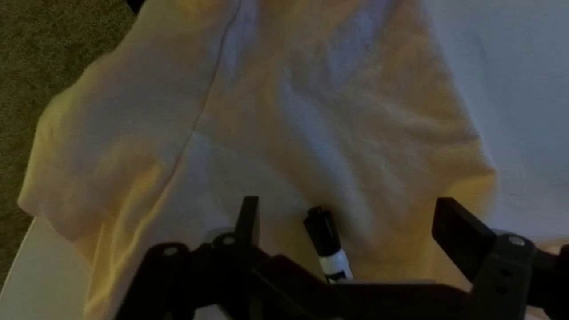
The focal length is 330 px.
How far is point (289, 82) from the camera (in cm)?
19.3
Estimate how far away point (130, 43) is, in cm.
18.8
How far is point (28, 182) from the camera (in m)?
0.203
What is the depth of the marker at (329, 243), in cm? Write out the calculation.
Physical size ≈ 1.6 cm
Edge pixels: (315, 249), (339, 240)
Size in the image = √((339 − 315)² + (249 − 240)²) = 26 px
Depth = focal length × physical size / size in the image = 330 × 1.6 / 26 = 20.3 cm
